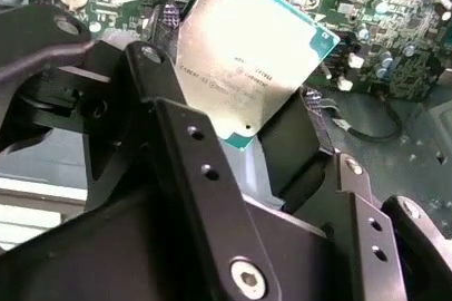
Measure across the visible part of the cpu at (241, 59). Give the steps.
Real size ≈ 4.5 cm
Opposite edges: (183, 16), (290, 95)
Apparent size = √((290 − 183)² + (95 − 16)²) = 133 px
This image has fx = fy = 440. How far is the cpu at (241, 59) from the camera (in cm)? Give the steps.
Depth = focal length × real size / apparent size = 440 × 4.5 / 133 = 14.9 cm
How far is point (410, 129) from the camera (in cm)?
31.6
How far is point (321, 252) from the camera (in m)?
0.10
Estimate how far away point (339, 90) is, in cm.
34.6
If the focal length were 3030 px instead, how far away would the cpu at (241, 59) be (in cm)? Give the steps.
Depth = focal length × real size / apparent size = 3030 × 4.5 / 133 = 102.5 cm
